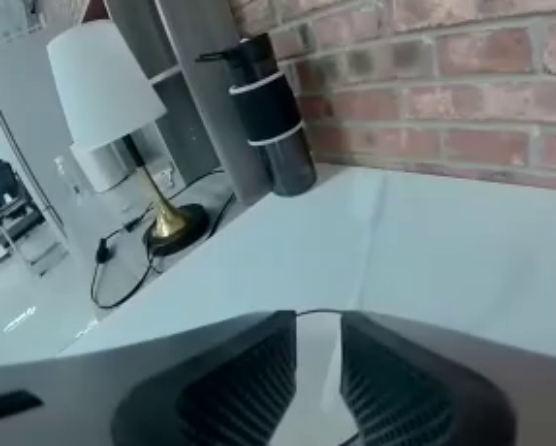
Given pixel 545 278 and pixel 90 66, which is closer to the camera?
pixel 545 278

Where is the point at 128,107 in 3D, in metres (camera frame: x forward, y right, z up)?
(0.383, -0.218, 0.158)

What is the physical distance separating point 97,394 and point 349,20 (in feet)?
1.397

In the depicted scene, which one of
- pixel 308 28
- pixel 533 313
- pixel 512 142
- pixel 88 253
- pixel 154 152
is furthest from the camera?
pixel 154 152

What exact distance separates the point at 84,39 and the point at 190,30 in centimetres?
17.1

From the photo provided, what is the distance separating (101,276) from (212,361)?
553 mm

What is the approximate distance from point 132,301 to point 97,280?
0.579 ft

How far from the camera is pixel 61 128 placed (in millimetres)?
1253

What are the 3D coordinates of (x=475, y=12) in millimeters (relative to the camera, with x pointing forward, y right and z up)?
(215, 204, 213)

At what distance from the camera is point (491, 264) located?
0.246m

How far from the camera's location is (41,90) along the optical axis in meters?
1.144

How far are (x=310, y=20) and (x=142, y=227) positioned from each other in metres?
0.527

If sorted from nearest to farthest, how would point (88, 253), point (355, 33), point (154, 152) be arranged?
point (355, 33) < point (88, 253) < point (154, 152)

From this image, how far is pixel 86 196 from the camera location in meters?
1.021

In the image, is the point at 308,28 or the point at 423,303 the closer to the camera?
the point at 423,303

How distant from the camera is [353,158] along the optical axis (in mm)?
478

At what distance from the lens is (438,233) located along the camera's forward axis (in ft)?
0.996

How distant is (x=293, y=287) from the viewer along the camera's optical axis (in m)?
0.327

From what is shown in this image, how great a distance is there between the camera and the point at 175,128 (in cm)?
69.0

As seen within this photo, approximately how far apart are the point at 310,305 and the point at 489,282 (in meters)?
0.173

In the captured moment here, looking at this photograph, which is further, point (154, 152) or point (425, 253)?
point (154, 152)

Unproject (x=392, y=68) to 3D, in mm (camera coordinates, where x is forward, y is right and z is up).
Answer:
(328, 147, 197)

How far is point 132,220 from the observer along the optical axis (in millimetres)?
661
